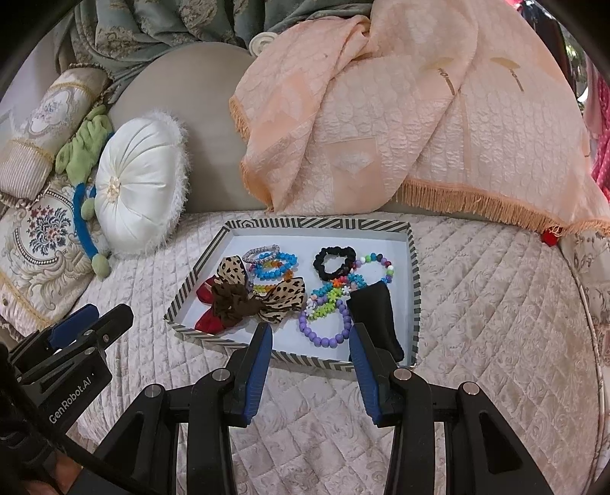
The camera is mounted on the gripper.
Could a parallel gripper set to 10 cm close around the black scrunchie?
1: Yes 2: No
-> 1: Yes
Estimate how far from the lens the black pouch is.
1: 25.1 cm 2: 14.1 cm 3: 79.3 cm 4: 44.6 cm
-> 1: 25.1 cm
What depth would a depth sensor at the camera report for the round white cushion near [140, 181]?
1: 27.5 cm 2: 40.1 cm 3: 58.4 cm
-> 2: 40.1 cm
